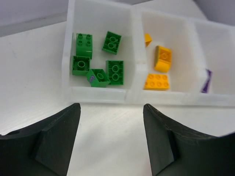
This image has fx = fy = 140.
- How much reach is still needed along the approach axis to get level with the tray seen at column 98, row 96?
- 6.0 centimetres
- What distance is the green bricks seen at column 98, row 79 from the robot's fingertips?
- 11.3 centimetres
